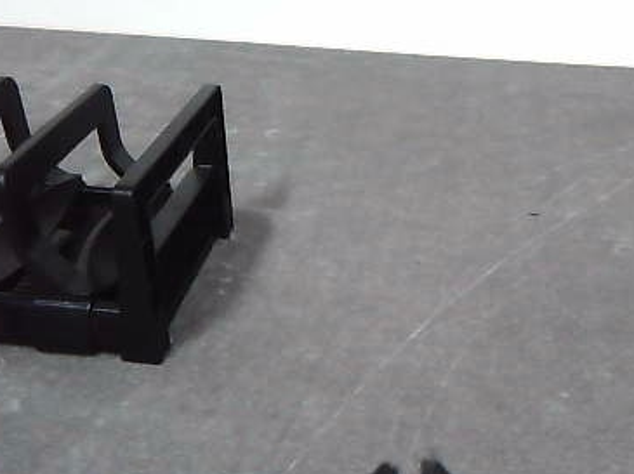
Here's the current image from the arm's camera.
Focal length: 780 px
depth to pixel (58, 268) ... 33.1 cm
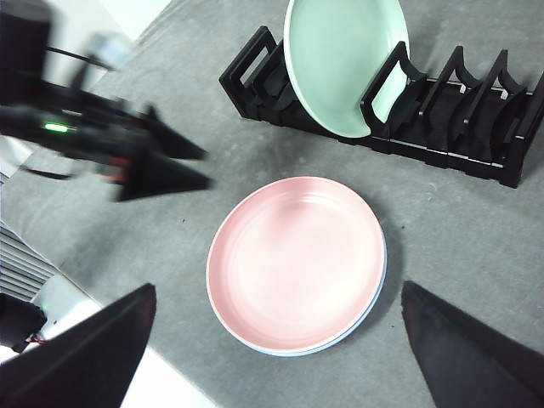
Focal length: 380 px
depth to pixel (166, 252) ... 52.8 cm
